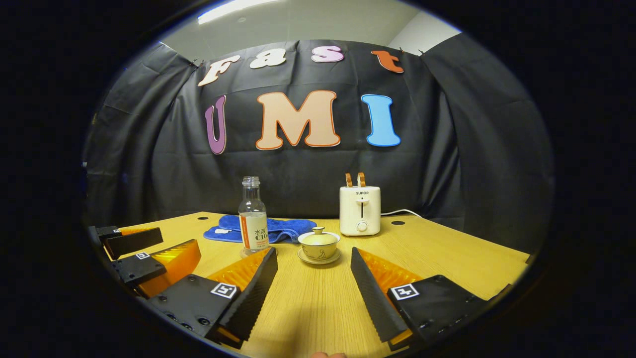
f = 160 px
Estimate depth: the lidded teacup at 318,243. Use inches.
11.4 inches.
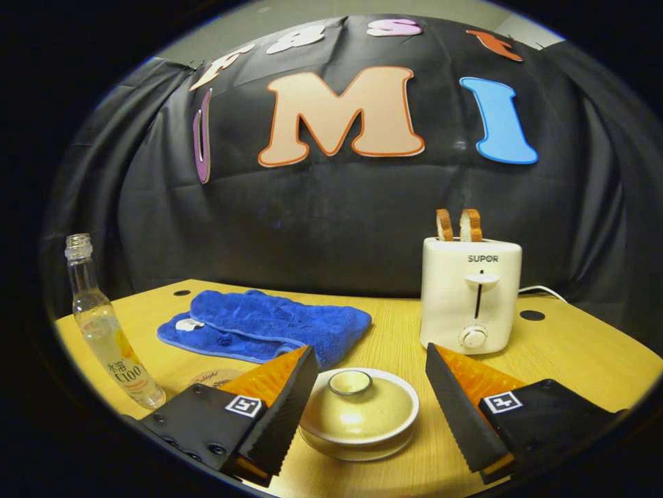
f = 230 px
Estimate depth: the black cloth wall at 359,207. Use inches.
18.4 inches.
